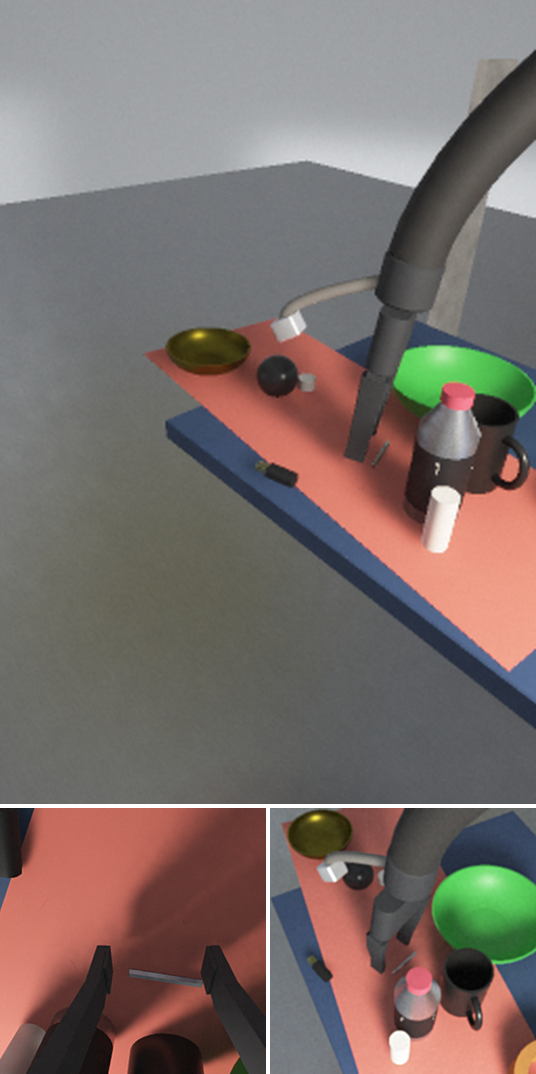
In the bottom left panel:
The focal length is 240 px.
[request] Is the cylinder at pixel x=20, y=1052 in excess of 19 inches from the lens? Yes or no?
[reply] No
[request] Is the plug at pixel x=0, y=838 in excess of 2.2 inches from the lens? Yes or no?
[reply] Yes
[request] Is the spot at pixel x=97, y=899 in excess of 3 inches from the lens? Yes or no?
[reply] Yes
[request] Is the spot at pixel x=5, y=819 in excess of 7.2 inches from the lens? Yes or no?
[reply] No
